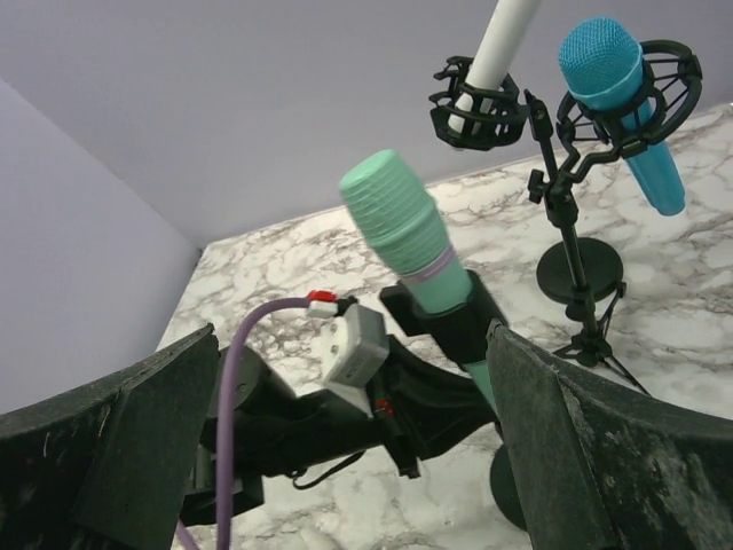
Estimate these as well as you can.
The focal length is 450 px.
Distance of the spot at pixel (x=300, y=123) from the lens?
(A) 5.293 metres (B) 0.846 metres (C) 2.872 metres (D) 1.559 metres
B
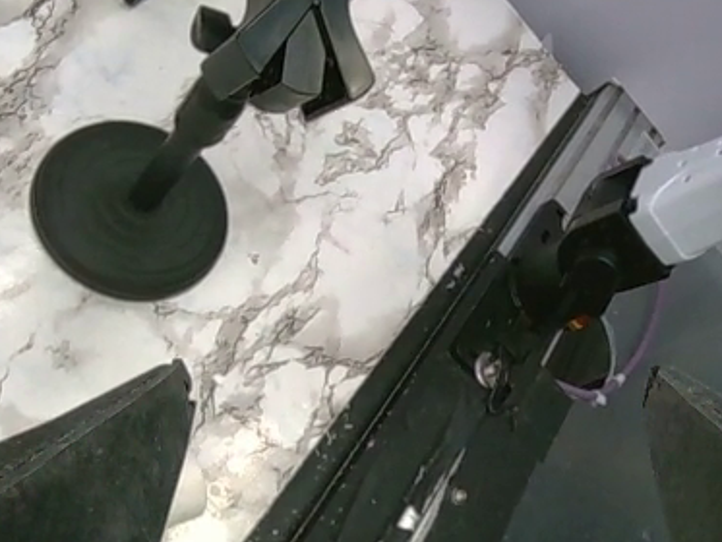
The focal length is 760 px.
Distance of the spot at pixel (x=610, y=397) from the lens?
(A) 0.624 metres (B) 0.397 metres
A
